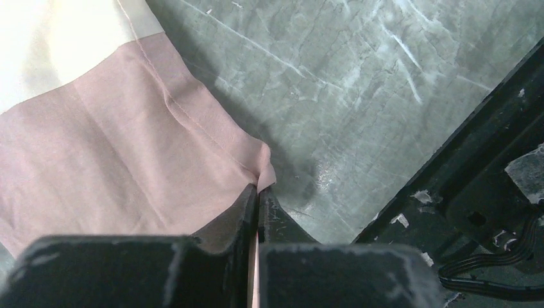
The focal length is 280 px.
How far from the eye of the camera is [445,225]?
152mm

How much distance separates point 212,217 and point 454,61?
0.479 feet

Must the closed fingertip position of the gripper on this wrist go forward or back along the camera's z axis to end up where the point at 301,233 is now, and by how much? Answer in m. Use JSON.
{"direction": "back", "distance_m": 0.067}

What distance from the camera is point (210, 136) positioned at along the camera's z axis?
0.142 meters

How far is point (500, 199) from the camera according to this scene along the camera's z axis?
0.136m

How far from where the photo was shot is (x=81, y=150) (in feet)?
0.487

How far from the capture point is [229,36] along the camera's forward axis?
13.0cm

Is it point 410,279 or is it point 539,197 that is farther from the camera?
point 539,197

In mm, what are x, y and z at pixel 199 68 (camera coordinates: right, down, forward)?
(-35, -43, 135)

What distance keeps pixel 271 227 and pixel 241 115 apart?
0.071 metres

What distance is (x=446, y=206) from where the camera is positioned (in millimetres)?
142

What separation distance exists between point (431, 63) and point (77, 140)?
183 mm

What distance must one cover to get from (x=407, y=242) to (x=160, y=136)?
14.9 cm

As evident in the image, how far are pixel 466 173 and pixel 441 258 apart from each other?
0.178 ft

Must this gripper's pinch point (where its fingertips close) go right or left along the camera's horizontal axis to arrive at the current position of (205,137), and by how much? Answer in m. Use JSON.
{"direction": "left", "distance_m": 0.028}

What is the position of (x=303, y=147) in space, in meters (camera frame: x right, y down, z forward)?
(0.017, -0.004, 0.145)

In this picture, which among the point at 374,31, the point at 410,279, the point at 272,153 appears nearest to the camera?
the point at 410,279

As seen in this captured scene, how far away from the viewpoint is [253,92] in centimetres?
13.7

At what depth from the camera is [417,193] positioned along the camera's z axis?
148 mm

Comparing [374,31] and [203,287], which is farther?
[374,31]

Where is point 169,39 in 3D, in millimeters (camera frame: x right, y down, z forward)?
(-48, -55, 130)

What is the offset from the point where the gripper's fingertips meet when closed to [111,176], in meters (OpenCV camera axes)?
(-0.083, -0.006, 0.003)

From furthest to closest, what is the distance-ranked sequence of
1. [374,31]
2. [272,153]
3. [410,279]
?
[272,153] > [374,31] > [410,279]

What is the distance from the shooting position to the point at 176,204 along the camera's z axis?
0.156 metres

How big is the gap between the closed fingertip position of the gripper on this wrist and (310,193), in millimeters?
28

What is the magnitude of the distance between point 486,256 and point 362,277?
0.542 feet

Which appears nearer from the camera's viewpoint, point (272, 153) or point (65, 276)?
point (65, 276)
